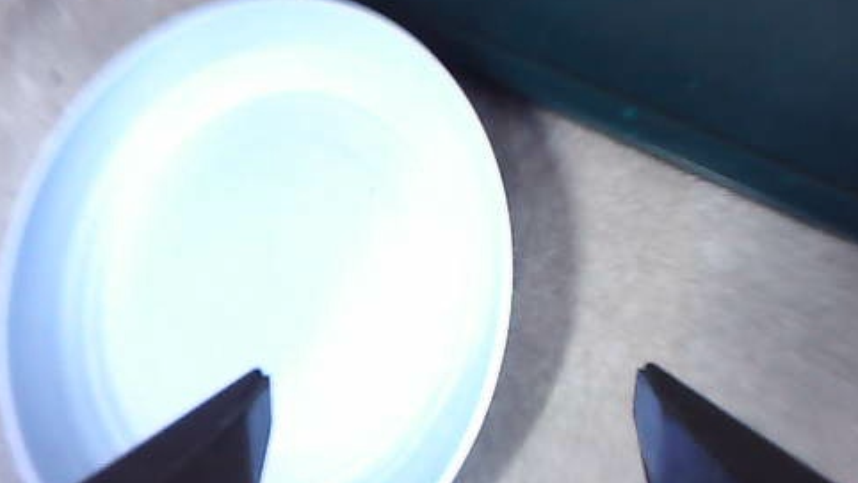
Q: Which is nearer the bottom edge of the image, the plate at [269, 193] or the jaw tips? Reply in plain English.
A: The jaw tips are nearer the bottom of the image than the plate at [269, 193].
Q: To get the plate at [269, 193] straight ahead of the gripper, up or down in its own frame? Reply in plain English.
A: It's down in the gripper's frame.
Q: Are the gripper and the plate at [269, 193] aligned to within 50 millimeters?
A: no
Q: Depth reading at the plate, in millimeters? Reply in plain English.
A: Maybe 293 millimeters.
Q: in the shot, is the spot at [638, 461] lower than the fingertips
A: Yes.
